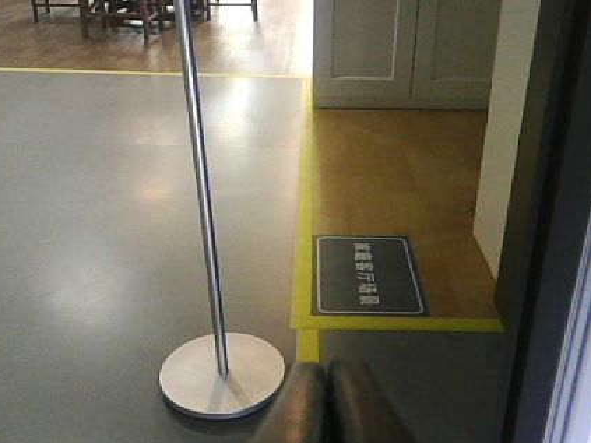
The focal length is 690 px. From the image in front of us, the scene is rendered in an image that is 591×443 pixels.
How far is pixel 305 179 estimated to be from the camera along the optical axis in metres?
2.615

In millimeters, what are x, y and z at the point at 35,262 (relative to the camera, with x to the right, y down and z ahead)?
(-756, 118, 2058)

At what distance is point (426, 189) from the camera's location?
253.3cm

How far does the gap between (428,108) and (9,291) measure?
2.251 meters

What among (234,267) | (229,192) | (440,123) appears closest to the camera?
(234,267)

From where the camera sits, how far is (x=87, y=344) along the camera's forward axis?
1692mm

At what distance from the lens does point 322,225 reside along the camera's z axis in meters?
2.263

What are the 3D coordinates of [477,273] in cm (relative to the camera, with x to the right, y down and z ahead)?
(52.5, 15.0, 197.9)

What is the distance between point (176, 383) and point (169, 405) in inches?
1.87

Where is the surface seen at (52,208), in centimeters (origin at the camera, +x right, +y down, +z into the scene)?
(-82.1, -4.3, 238.2)

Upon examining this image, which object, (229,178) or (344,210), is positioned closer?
(344,210)

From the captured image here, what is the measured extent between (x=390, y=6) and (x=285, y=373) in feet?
7.406

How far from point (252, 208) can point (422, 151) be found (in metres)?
0.892

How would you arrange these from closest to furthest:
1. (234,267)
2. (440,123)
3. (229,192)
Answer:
(234,267) → (229,192) → (440,123)

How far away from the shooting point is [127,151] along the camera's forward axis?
2869 millimetres

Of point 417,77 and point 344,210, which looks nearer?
point 344,210

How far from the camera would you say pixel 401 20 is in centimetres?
331.3

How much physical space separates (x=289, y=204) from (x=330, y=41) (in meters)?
1.273

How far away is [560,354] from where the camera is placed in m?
0.705

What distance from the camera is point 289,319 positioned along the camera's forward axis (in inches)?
70.03

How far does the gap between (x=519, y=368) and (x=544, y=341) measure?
54 millimetres

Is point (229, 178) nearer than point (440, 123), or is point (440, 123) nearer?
point (229, 178)

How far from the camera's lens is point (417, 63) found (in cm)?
340.7
